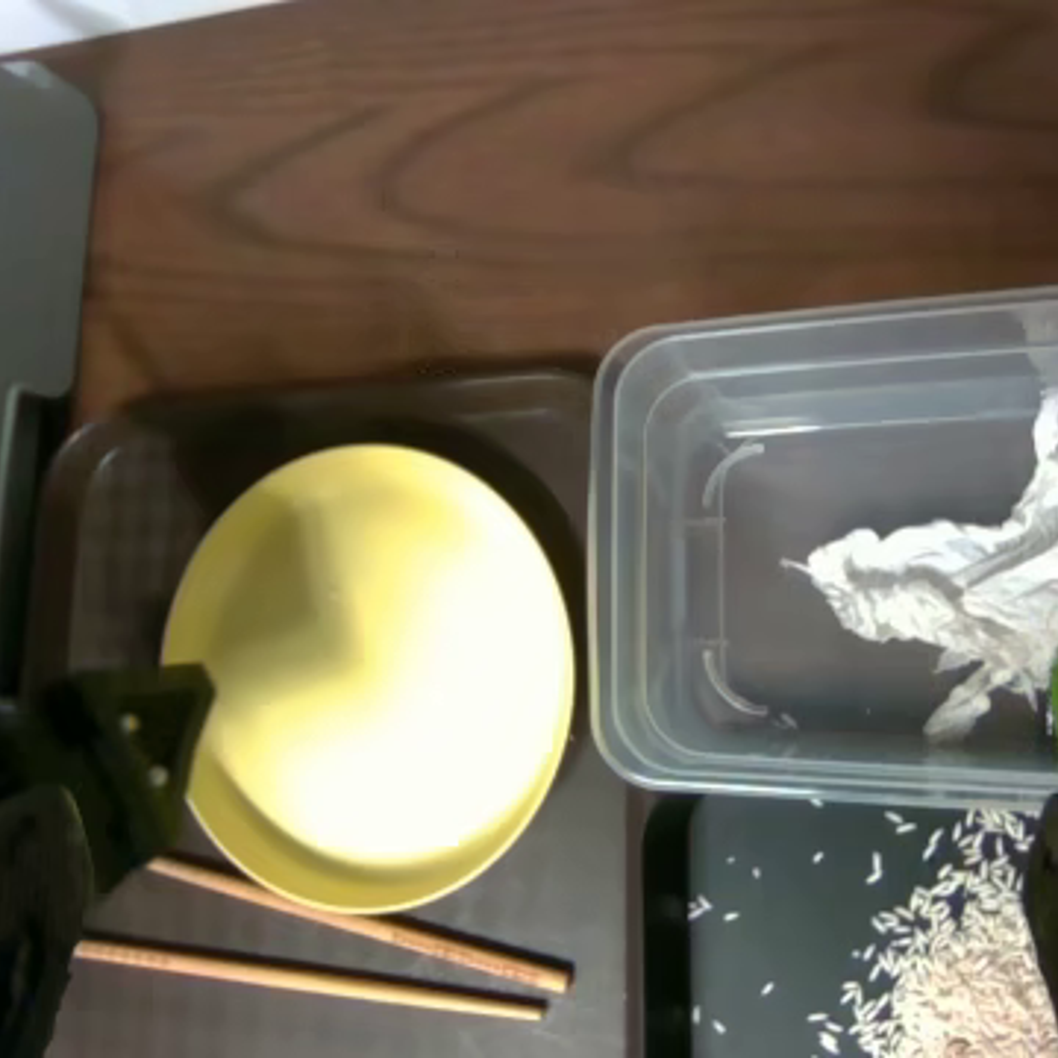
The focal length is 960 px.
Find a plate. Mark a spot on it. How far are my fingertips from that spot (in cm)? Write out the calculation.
Where the fingertips would meet: at (542, 875), depth ≈ 9.5 cm
Plate: at (365, 615), depth ≈ 40.6 cm
Ahead = object depth − fingertip depth = 40.6 − 9.5 = 31.1 cm
Right of the fingertips ≈ -7.5 cm
Down from the fingertips ≈ 0.4 cm
Distance = √(ahead² + right² + down²) = √(31.1² + (-7.5)² + 0.4²) = 32.0 cm
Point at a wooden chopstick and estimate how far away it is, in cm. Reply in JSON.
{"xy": [509, 968], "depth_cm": 36.3}
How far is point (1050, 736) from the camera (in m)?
0.304
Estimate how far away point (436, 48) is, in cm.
44.0
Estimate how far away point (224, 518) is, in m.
0.411
